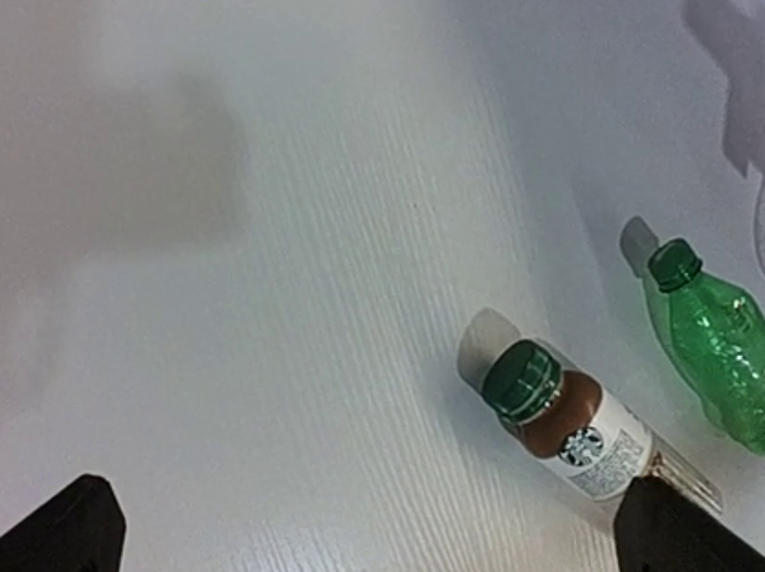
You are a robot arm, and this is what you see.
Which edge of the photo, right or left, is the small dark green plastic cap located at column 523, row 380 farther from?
Left
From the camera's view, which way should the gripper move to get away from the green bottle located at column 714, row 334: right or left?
Left
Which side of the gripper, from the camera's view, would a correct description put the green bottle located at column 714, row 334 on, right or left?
Right
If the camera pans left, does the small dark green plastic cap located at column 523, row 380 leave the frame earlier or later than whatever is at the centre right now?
Earlier
